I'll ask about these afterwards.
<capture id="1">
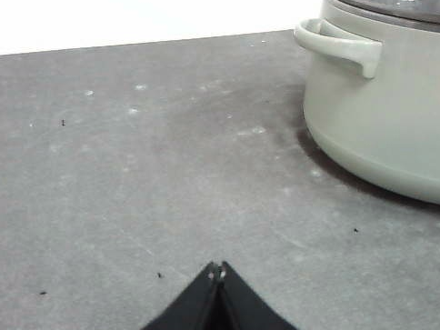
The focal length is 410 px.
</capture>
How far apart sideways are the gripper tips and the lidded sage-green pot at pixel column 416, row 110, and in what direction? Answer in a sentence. The lateral move that lines the hand up with the lidded sage-green pot at pixel column 416, row 110 is 5.2 inches right.
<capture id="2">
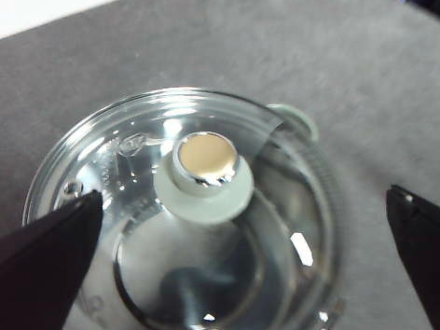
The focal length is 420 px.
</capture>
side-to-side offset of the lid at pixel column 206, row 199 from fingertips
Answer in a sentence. Compared with the fingertips, the lid at pixel column 206, row 199 sits off to the side by 1.1 inches left.
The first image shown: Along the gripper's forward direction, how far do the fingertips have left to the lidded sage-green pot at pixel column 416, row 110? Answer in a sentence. Along where the gripper points, the separation between its tips and the lidded sage-green pot at pixel column 416, row 110 is 6.3 inches.
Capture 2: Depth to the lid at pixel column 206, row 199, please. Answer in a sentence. Looking through the camera, the lid at pixel column 206, row 199 is about 11.5 inches away.
